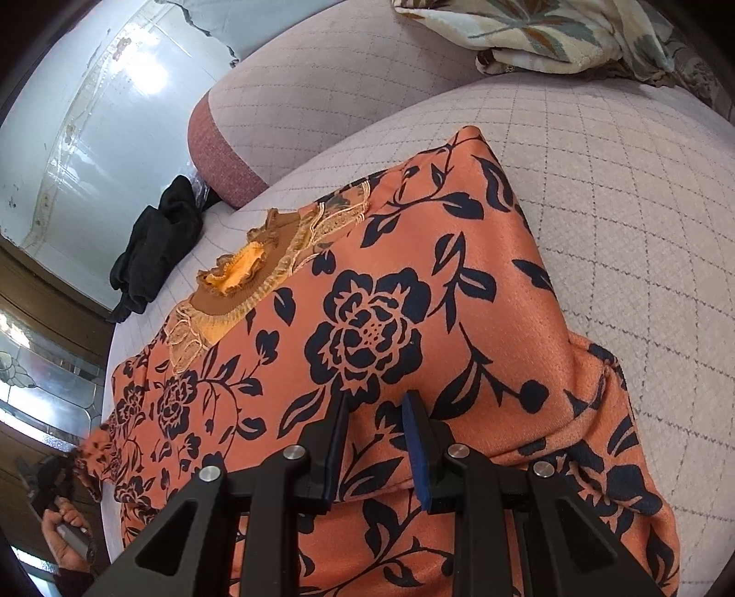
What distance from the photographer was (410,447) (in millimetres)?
87

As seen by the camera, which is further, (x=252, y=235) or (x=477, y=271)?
(x=252, y=235)

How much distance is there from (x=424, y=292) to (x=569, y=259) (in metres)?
0.077

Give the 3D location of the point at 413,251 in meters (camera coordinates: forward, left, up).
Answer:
(0.139, -0.021, 0.035)

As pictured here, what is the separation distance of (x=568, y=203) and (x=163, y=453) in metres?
0.354

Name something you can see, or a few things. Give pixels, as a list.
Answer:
- cushion (619, 206)

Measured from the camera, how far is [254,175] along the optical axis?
0.341 metres

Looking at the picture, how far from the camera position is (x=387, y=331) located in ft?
0.430

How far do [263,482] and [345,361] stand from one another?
0.266ft

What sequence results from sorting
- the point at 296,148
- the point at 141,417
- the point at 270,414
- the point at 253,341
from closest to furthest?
1. the point at 270,414
2. the point at 253,341
3. the point at 141,417
4. the point at 296,148

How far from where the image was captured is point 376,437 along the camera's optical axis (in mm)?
115

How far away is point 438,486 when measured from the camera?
6.6 cm

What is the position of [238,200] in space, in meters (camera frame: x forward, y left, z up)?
(0.371, 0.207, 0.187)

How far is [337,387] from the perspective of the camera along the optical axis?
0.440 feet

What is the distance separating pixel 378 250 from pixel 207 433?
0.168m

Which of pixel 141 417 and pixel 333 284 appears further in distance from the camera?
pixel 141 417

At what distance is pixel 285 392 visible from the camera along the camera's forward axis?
0.479ft

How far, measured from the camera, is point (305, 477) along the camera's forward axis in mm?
70
